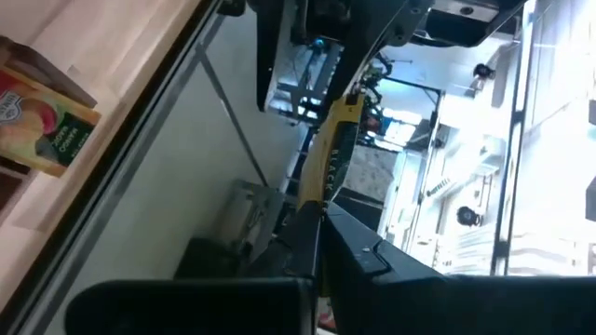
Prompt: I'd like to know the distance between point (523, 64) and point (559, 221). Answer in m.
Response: Just about 1.827 m.

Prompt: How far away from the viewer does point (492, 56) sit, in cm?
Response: The depth is 388.2 cm.

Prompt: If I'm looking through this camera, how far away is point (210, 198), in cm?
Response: Estimated at 275.8 cm.

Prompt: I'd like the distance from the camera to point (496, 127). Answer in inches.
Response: Around 135.4 in.

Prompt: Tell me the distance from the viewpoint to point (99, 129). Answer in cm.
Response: Somewhere near 36.3 cm.

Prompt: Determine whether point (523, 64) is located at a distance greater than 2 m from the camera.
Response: yes

